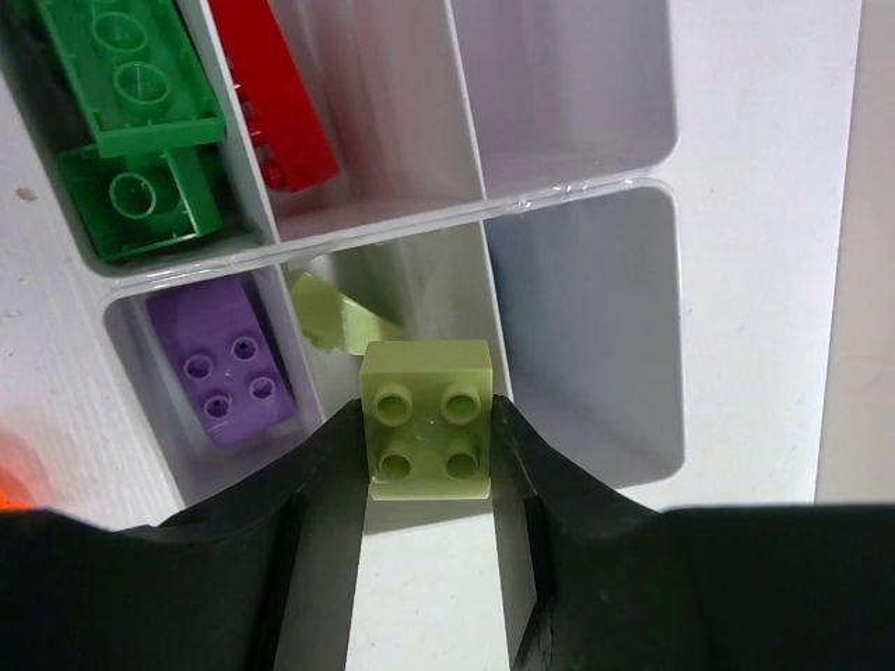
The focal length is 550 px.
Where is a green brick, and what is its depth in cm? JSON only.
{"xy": [424, 387], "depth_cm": 13.2}
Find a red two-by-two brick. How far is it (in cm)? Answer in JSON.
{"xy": [284, 122], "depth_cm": 18.8}
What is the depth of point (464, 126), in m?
0.137
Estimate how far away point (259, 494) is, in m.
0.085
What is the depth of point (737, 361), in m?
0.392
